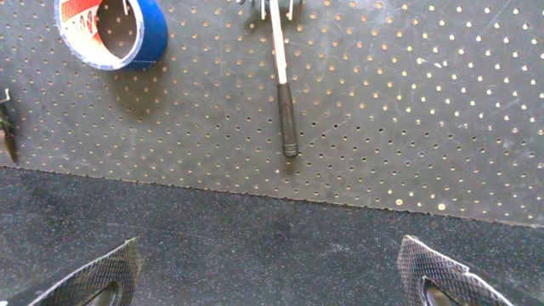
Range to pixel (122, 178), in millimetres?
Its depth is about 391 mm.
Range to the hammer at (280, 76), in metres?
0.299 m.
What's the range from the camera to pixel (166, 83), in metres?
Maybe 0.335 m.
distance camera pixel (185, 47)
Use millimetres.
Approximately 318 mm.
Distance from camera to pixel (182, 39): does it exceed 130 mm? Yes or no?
yes
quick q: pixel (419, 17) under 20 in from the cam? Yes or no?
yes
